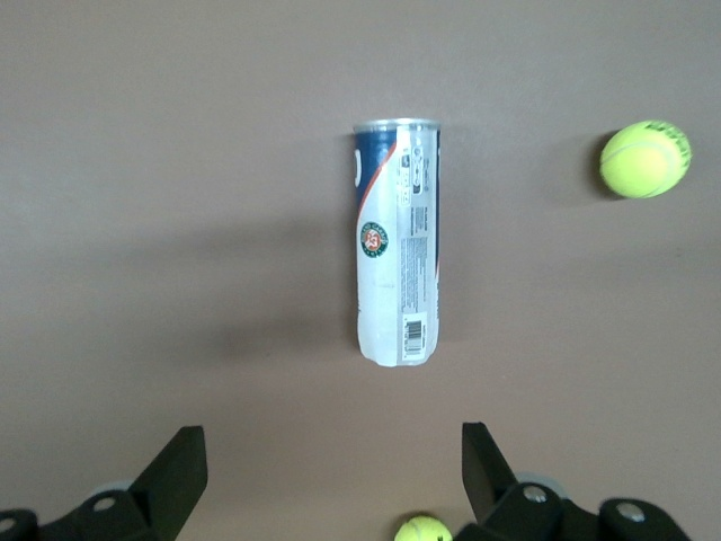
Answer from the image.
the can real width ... 0.068m.
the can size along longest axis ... 0.205m.
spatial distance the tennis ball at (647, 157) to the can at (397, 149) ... 0.213m.
